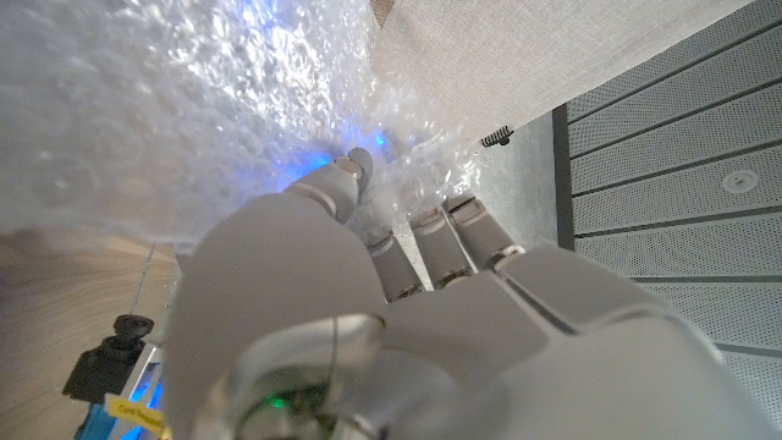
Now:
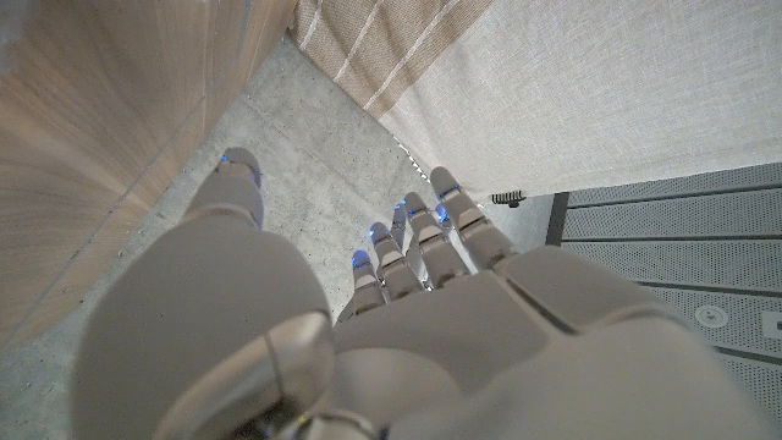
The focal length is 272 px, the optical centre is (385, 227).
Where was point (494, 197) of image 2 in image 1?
[483, 141]
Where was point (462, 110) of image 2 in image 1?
[423, 70]
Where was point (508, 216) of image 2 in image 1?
[508, 154]
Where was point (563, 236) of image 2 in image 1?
[571, 153]
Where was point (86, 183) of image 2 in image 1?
[116, 256]
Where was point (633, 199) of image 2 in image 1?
[633, 90]
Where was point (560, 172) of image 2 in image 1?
[537, 94]
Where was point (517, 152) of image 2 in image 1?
[489, 90]
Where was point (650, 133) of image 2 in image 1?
[610, 23]
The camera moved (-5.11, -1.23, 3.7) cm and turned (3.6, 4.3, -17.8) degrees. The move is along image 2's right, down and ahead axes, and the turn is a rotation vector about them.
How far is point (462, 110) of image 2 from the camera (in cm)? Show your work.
Match in image 1: (423, 70)
Lens distortion: small, but non-square pixels can throw off triangulation
Estimated depth: about 71.2 cm
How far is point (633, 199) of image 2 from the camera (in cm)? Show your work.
Match in image 1: (633, 90)
Lens distortion: small, but non-square pixels can throw off triangulation
Estimated depth: about 127.7 cm
